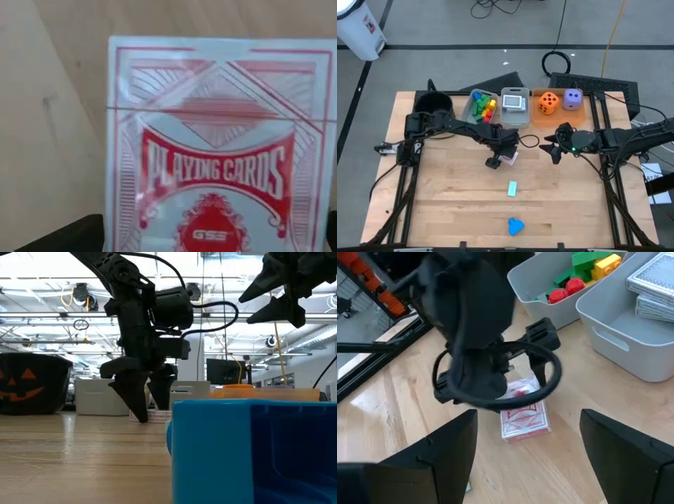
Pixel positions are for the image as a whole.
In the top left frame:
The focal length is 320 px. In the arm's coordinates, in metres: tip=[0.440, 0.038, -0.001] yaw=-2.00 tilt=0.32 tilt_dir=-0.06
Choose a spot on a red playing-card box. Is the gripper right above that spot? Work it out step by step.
Red playing-card box: at (222, 183)
Spot straight below the gripper: (213, 222)
Error right in the picture ~ 0.003 m
Error up in the picture ~ 0.015 m
Picture right, in the arm's axes = (cos(yaw), sin(yaw)) = (cos(-2.00), sin(-2.00)) = (-0.416, -0.909)
Picture up, in the arm's axes = (-sin(yaw), cos(yaw)) = (0.909, -0.416)
Move = error right * picture right + error up * picture up = 0.003 * (-0.416, -0.909) + 0.015 * (0.909, -0.416) = (0.012, -0.009) m
Goal = tip + move = (0.440, 0.038) + (0.012, -0.009) = (0.452, 0.029) m
Length of the move = sqrt(0.012**2 + (-0.009)**2) = 0.015 m
Lined up (within 0.02 m)? 0.015 < 0.02, so yes
